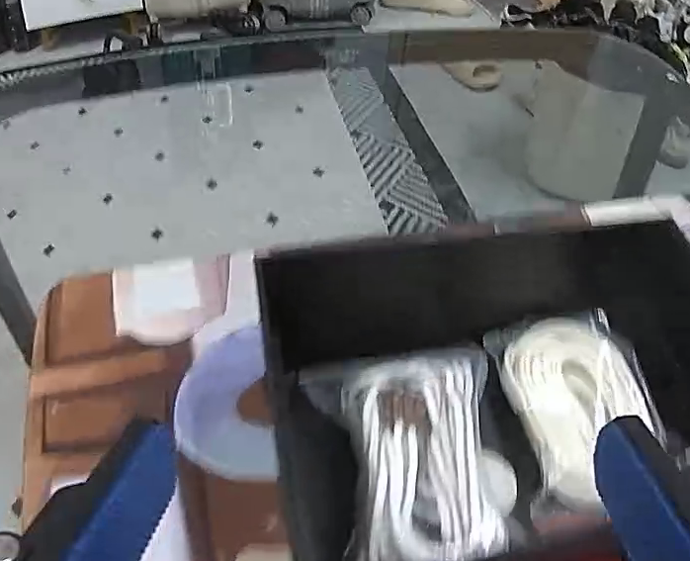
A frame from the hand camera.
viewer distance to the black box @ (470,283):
235 millimeters
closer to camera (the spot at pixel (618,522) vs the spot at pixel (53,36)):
the spot at pixel (618,522)
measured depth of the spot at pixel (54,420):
240 millimeters
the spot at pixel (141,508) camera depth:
97 millimeters
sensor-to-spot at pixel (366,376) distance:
232 millimeters
